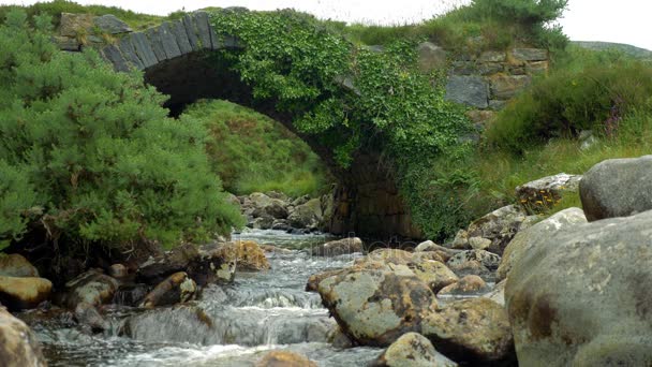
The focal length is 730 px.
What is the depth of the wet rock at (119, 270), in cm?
741.4
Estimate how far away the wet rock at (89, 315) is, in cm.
608.6
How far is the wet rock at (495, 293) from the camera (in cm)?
539.5
